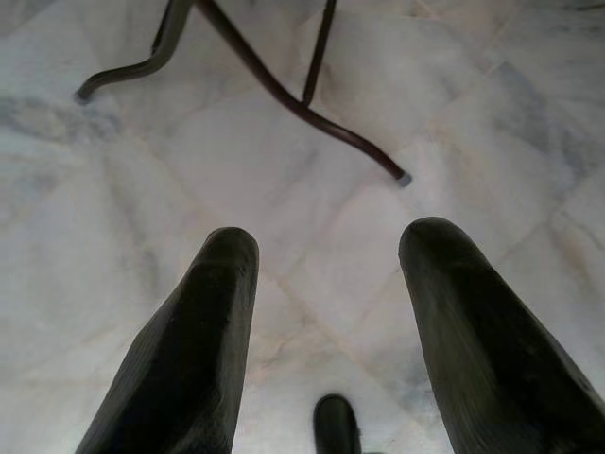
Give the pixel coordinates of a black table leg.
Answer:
[284,90]

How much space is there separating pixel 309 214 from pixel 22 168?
1.728 feet

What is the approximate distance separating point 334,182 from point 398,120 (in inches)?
7.34

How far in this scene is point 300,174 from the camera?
693mm

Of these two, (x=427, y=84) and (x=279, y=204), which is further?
(x=427, y=84)

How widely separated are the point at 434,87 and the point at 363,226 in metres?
0.347

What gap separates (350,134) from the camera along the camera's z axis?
59.2cm

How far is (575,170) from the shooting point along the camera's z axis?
29.16 inches

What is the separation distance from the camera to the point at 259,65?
1.672 ft

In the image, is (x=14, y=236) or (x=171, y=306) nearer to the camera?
(x=171, y=306)

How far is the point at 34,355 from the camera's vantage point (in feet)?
2.042

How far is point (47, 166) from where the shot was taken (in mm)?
690

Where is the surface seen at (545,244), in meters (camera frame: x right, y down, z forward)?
(0.420, 0.032, 0.678)

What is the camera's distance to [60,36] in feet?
2.624

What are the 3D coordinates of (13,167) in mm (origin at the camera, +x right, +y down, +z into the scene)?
(-533, -105, 690)

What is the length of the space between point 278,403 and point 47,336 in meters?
0.396

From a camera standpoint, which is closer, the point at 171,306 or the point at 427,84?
the point at 171,306

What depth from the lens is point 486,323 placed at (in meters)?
0.063
